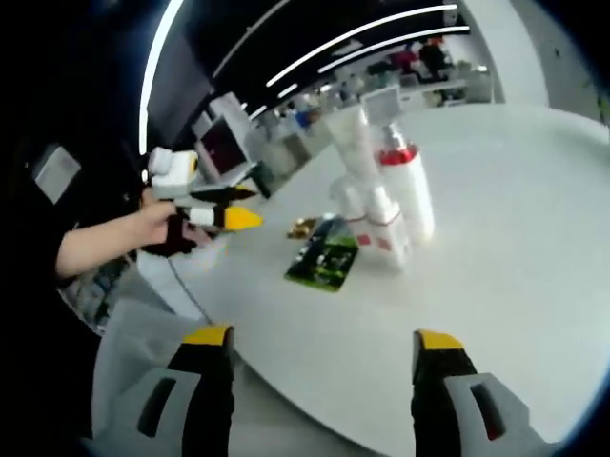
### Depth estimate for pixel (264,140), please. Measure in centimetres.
329.5 centimetres.

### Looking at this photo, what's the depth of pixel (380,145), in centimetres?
18.9 centimetres.

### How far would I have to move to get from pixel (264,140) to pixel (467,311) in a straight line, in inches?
150.5 inches.

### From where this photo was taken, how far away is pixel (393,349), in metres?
0.163 metres.

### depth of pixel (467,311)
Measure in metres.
0.147 metres.

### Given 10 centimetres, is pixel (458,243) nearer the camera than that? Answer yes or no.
No.

